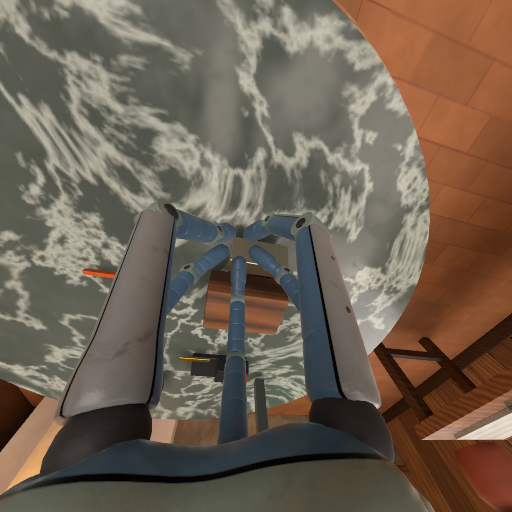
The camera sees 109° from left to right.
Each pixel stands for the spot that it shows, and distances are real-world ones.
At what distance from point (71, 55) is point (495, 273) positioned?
105.98 inches

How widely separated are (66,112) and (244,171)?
25.2 centimetres

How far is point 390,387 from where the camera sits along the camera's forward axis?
254.2 centimetres

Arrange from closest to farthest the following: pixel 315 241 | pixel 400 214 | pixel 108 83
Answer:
pixel 315 241 → pixel 108 83 → pixel 400 214

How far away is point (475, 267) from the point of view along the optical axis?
60.01 inches

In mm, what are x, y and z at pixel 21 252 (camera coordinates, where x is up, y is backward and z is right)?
(7, -345, -445)

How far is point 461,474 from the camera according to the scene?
2033 mm

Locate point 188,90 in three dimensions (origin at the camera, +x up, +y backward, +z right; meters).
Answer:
(0.223, -0.245, -0.091)

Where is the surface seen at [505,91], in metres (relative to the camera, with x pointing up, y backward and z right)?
(0.844, -0.935, 1.280)

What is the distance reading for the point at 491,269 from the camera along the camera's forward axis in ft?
5.076

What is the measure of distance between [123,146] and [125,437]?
35.6 centimetres

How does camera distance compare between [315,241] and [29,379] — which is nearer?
[315,241]

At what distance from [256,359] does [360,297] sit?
1.181 ft

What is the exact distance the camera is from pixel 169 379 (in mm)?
597

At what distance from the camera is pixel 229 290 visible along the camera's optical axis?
1.108 ft

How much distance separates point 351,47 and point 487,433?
7.199 ft

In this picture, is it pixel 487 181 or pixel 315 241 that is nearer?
pixel 315 241

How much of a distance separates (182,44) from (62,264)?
0.429 metres

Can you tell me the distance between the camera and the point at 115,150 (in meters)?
0.274

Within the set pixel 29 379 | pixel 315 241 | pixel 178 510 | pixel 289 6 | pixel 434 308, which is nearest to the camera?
pixel 178 510

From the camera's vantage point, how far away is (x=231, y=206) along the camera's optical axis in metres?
0.327

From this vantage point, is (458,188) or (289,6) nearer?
(289,6)

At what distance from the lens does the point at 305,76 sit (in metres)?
0.246
